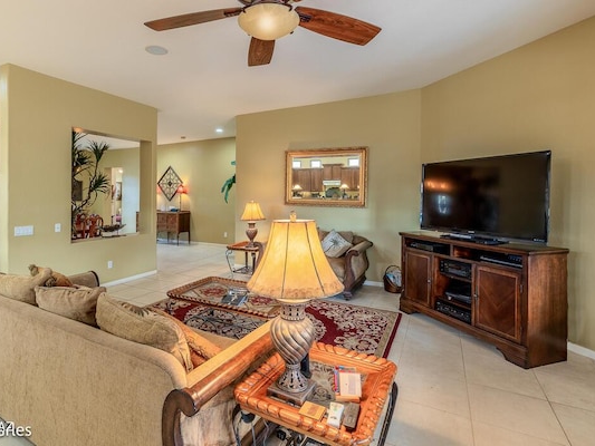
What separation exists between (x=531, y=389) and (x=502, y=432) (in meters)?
0.69

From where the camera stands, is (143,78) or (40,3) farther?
(143,78)

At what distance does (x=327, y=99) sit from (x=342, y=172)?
117 centimetres

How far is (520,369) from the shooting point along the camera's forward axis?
2780mm

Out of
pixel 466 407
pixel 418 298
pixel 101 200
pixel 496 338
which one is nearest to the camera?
pixel 466 407

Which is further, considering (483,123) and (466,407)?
(483,123)

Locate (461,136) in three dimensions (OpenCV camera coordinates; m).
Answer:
(2.02, -1.07, 4.21)

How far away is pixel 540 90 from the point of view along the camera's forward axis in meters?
3.38

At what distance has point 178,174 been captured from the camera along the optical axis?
9.37 metres

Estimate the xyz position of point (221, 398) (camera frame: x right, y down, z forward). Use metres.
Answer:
(-0.33, 0.76, 1.42)

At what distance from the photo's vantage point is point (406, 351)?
9.93 feet

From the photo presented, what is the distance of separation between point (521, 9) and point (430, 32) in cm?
69

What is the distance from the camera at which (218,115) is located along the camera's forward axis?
611 centimetres

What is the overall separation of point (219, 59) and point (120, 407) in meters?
3.52

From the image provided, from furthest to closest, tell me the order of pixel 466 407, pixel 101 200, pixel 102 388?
pixel 101 200
pixel 466 407
pixel 102 388

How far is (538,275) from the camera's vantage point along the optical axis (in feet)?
9.29

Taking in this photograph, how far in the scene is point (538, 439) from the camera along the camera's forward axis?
195 centimetres

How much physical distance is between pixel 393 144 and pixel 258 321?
10.9 feet

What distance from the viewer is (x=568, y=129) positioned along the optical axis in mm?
3173

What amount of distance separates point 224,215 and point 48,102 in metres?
5.13

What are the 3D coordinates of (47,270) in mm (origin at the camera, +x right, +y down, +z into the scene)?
(-1507, 285, 1898)

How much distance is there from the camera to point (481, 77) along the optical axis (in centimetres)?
395

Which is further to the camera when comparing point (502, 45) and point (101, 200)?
point (101, 200)
